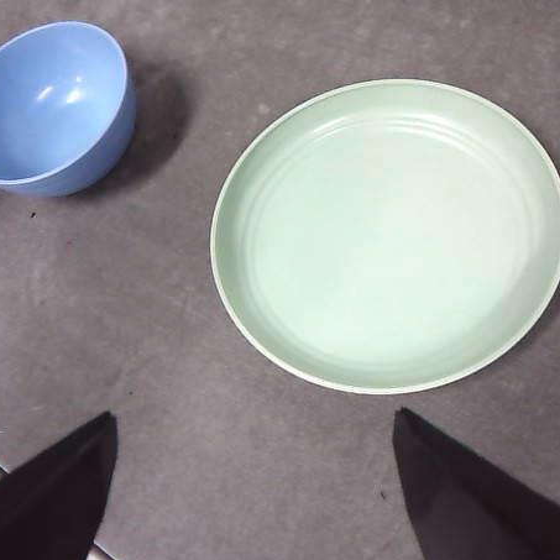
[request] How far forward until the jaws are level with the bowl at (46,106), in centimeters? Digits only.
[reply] 37.1
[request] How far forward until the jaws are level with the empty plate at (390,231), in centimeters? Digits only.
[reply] 23.3
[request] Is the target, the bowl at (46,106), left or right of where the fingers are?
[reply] left
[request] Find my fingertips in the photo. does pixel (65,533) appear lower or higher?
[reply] lower
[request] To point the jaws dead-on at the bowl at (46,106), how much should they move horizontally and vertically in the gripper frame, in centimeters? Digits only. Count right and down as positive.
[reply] (-16.8, -5.0)
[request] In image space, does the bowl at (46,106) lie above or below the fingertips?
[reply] above
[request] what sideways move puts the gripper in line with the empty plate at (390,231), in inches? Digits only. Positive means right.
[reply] 3.3
